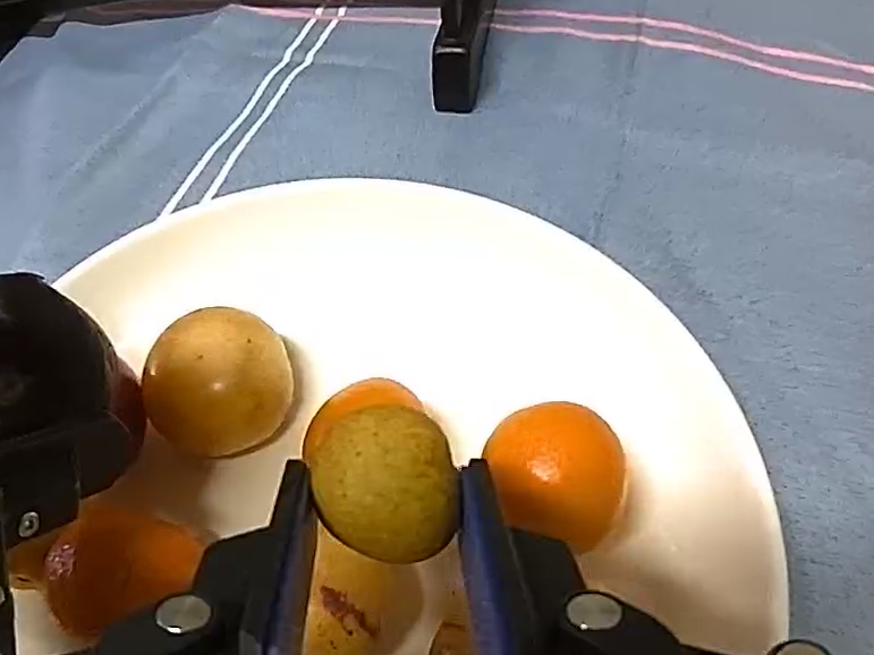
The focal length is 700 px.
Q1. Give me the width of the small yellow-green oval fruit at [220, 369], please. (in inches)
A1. 1.8 inches

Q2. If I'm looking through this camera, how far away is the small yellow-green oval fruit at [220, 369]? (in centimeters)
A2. 19.0 centimeters

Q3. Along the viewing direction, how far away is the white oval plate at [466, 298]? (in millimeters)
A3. 210 millimeters

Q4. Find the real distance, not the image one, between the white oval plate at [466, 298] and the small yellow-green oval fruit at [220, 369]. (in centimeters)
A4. 7.6 centimeters

